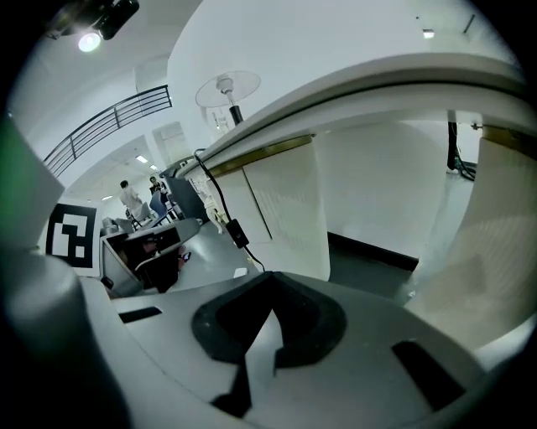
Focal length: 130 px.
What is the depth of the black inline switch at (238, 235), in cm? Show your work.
Real size ≈ 5.9 cm
Edge pixels: (230, 221), (244, 246)
Size in pixels = √((244 - 230)² + (246 - 221)²) = 29 px
Distance from the camera = focal length · real size / size in pixels = 130 · 5.9 / 29 = 26.4 cm
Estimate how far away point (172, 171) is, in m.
1.584
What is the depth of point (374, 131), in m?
0.356
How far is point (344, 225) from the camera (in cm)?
72.1
